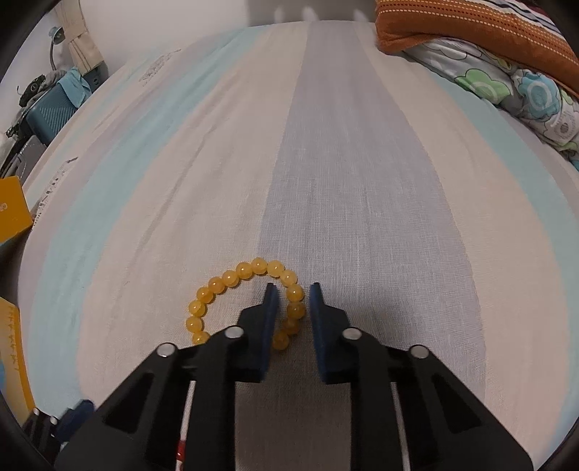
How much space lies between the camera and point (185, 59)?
46.6 centimetres

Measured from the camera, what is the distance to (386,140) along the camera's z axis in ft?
0.63

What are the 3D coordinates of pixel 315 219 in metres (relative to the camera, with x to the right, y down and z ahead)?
(0.013, -0.011, 0.147)

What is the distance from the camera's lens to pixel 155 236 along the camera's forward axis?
15.0 centimetres

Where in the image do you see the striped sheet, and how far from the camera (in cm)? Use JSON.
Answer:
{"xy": [362, 181], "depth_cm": 16.3}

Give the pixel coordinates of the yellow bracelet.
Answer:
(217, 286)

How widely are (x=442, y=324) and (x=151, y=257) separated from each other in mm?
201

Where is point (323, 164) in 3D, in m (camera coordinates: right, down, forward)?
(0.023, -0.059, 0.176)

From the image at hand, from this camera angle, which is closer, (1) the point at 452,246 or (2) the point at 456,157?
(1) the point at 452,246

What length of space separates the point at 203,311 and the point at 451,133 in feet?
1.02

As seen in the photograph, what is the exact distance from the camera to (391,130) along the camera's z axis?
0.662ft

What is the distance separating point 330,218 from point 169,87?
494 mm

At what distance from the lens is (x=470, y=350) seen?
0.298 feet

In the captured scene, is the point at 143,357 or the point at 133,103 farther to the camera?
the point at 133,103

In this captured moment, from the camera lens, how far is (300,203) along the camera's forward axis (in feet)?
0.51

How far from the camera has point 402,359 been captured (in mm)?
64

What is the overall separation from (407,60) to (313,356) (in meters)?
0.62

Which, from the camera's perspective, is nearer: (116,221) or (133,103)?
(116,221)

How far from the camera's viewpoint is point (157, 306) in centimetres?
12.1
